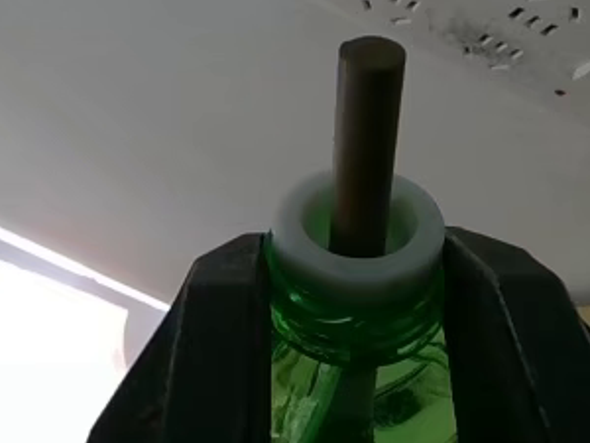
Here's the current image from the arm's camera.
the small green bottle at pixel (x=356, y=432) z-depth ... 10 cm
measured depth of the point at (x=386, y=14) ... 26 cm
the point at (x=471, y=426) camera depth ... 8 cm
measured depth of the point at (x=317, y=254) ... 9 cm
viewer distance to the point at (x=476, y=258) ... 8 cm
depth to the point at (x=382, y=438) ... 10 cm
